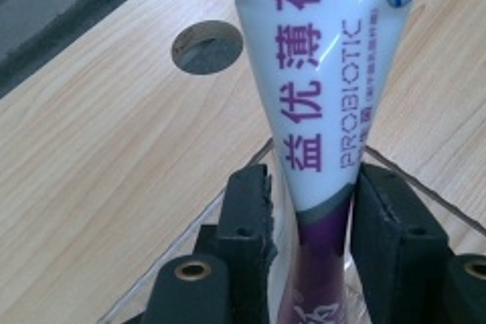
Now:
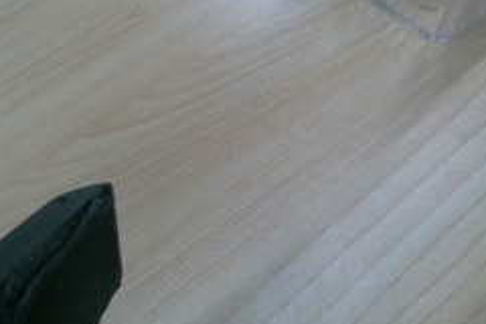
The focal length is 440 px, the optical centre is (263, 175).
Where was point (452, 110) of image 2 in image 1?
out of view
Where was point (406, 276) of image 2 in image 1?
out of view
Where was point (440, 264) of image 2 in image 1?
out of view
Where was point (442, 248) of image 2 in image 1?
out of view
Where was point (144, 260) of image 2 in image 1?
out of view
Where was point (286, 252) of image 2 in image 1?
out of view
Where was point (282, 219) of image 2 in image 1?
out of view
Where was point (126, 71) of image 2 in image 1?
out of view
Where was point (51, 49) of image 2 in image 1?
out of view
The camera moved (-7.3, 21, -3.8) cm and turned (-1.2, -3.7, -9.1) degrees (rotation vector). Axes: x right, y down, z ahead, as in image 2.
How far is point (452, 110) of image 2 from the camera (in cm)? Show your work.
Same point in image 1: out of view, so can't triangulate
Depth by eye ≈ 18.4 cm
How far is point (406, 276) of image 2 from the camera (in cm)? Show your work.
Same point in image 1: out of view, so can't triangulate
Depth by eye ≈ 15.3 cm
